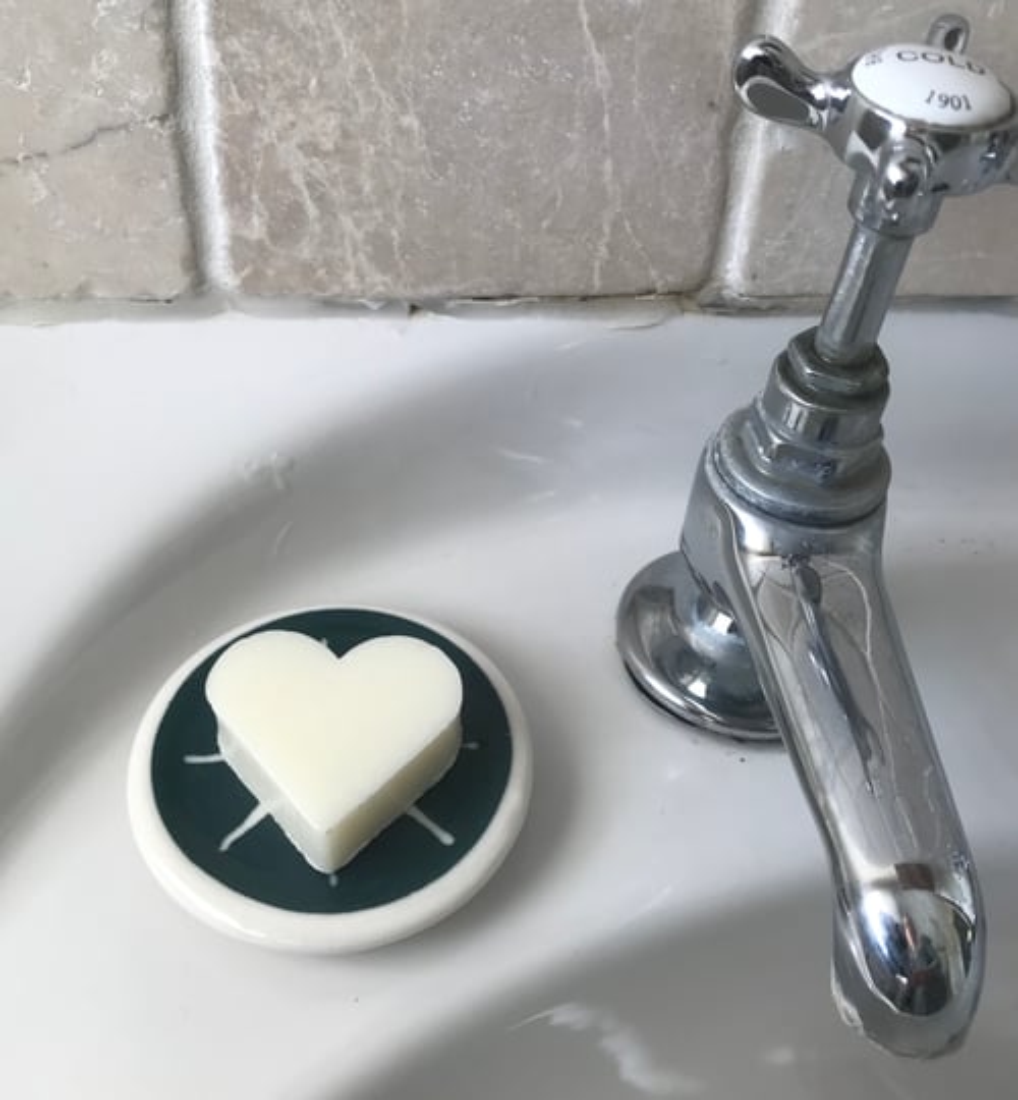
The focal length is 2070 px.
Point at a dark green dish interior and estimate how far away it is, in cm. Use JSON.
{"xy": [267, 846], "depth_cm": 46.2}
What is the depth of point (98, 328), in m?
0.53
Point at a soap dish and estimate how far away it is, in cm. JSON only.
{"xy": [255, 848], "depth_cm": 46.2}
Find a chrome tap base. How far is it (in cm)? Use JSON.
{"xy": [691, 652], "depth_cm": 51.6}
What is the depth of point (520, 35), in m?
0.48
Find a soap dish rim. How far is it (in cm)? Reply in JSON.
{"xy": [322, 925], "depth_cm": 44.8}
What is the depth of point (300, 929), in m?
0.45
